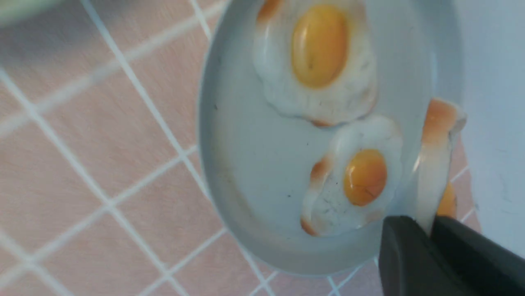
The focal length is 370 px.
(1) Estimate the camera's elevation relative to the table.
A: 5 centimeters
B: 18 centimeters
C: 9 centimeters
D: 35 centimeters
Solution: B
